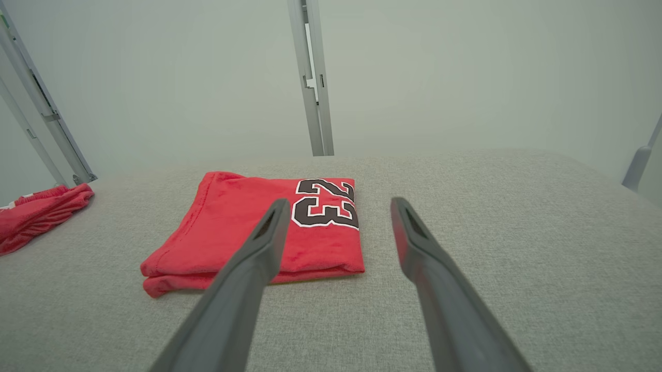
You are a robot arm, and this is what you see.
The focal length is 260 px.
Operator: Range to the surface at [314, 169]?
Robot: About 467 millimetres
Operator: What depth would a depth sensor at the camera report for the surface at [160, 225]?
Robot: About 356 millimetres
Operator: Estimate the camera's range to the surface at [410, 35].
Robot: About 668 millimetres
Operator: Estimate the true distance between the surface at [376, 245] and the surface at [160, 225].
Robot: About 301 millimetres
